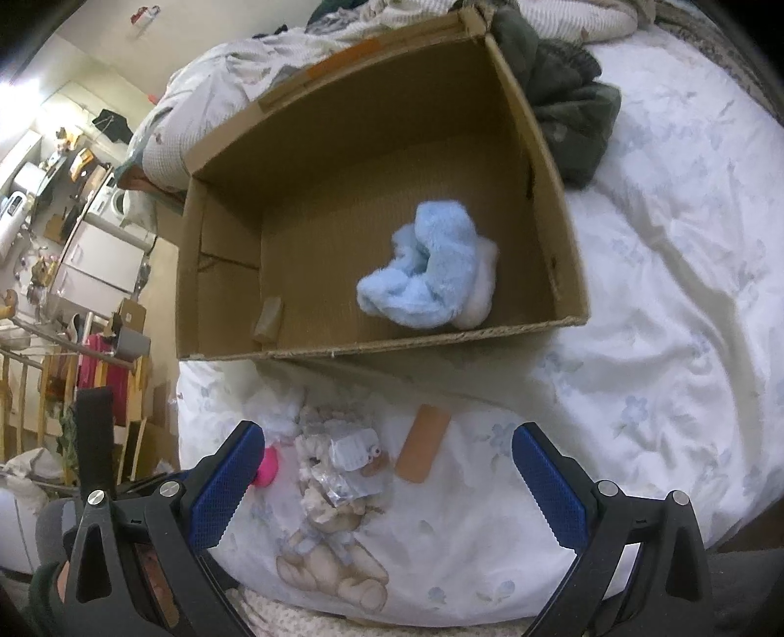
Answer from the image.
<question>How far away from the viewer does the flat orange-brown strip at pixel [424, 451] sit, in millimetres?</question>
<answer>198 mm, roughly.</answer>
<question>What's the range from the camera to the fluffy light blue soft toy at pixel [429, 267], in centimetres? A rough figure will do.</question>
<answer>The fluffy light blue soft toy at pixel [429, 267] sits about 18 cm away.</answer>
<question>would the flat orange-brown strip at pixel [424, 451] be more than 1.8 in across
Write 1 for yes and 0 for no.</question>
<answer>0</answer>
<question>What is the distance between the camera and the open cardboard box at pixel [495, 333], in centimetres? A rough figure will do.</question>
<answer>Depth: 12 cm.</answer>
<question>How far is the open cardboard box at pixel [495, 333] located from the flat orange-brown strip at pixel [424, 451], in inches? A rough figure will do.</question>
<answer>It's about 5 in.</answer>
